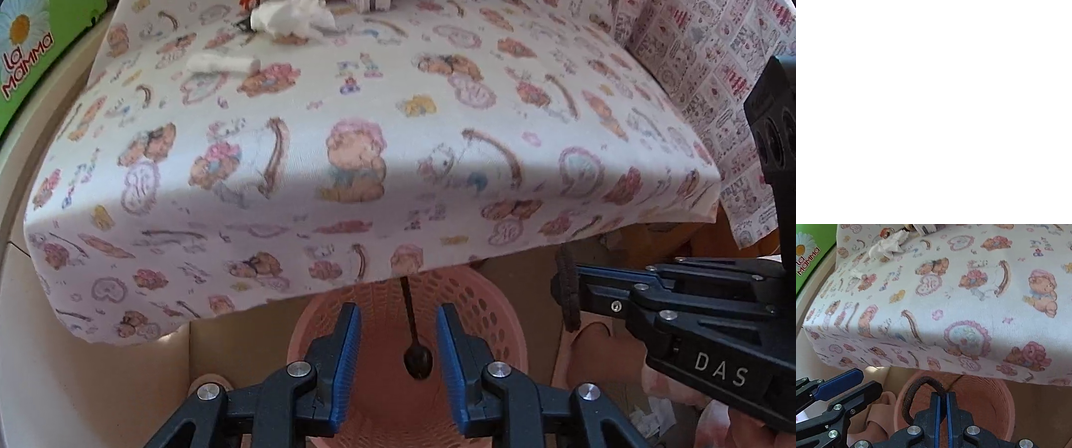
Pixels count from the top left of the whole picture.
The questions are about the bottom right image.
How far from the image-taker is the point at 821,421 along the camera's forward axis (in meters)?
0.091

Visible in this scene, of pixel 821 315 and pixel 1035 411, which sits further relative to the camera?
pixel 1035 411

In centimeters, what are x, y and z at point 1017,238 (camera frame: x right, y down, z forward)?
(8.5, -10.6, 14.3)

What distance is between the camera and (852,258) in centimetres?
30.7

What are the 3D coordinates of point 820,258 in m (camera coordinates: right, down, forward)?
(-0.339, -0.241, 0.386)

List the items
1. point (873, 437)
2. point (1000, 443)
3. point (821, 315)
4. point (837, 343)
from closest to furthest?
point (1000, 443) → point (821, 315) → point (837, 343) → point (873, 437)

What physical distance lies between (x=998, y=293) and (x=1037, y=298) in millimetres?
29

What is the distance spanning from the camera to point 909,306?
0.484 ft

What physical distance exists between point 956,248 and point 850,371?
17.6 centimetres

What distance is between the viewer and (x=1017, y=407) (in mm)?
413

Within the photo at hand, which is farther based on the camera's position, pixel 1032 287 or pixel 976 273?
pixel 976 273

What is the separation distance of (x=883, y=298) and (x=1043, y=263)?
15.9 cm

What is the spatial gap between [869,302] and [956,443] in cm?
16.8

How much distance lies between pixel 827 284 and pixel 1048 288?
1.241 ft

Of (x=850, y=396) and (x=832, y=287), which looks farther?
(x=832, y=287)

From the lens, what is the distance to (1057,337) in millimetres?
85

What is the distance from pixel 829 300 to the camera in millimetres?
248

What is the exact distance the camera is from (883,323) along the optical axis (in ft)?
0.498

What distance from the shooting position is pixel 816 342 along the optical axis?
1.016ft

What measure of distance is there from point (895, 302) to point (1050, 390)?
1.572 ft

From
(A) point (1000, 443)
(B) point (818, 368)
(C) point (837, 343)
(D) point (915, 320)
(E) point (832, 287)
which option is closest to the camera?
(A) point (1000, 443)

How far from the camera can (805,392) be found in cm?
12.6

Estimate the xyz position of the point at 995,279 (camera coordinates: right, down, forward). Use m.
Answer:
(0.049, -0.046, 0.125)
